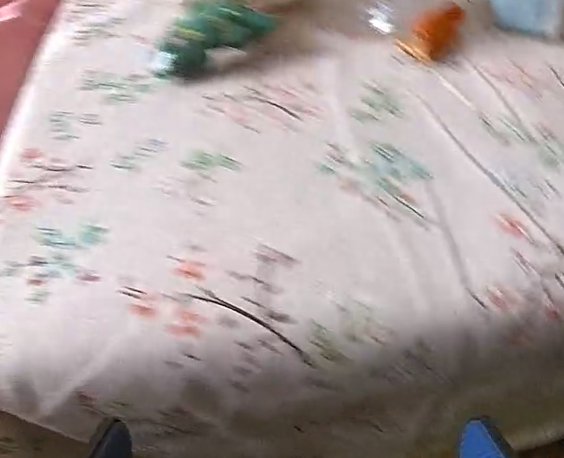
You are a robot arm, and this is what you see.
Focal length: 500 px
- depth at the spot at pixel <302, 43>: 27.3 centimeters.
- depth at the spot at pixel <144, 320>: 15.5 centimeters.
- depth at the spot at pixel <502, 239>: 17.0 centimeters.
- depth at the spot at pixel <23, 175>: 21.0 centimeters.
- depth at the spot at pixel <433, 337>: 15.5 centimeters.
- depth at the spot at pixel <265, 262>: 16.8 centimeters.
